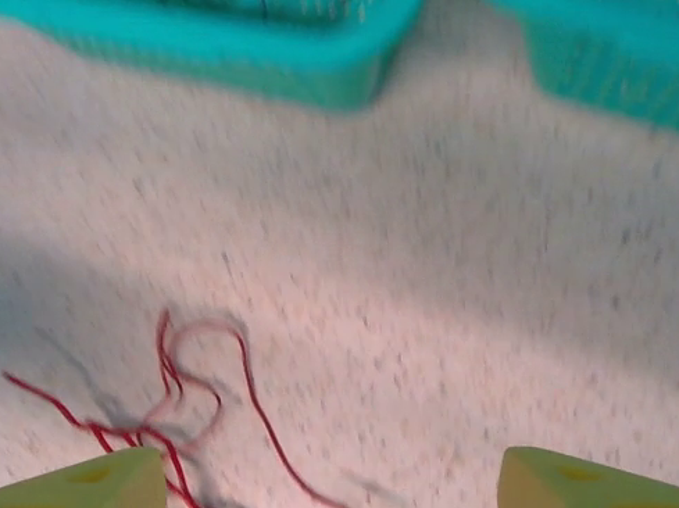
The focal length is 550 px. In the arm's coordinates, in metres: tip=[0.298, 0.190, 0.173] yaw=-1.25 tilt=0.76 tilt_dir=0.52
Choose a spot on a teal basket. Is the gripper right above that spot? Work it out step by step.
Teal basket: at (300, 17)
Spot straight below the gripper: (397, 446)
Gap right in the picture ~ -0.043 m
Gap up in the picture ~ 0.233 m
Picture right, in the arm's axes = (cos(yaw), sin(yaw)) = (cos(-1.25), sin(-1.25)) = (0.315, -0.949)
Picture up, in the arm's axes = (-sin(yaw), cos(yaw)) = (0.949, 0.315)
Move = gap right * picture right + gap up * picture up = -0.043 * (0.315, -0.949) + 0.233 * (0.949, 0.315) = (0.208, 0.114) m
Goal = tip + move = (0.298, 0.190) + (0.208, 0.114) = (0.506, 0.304) m
Distance to move = sqrt(0.208**2 + 0.114**2) = 0.237 m
Lined up (within 0.02 m)? 0.237 >= 0.02, so no
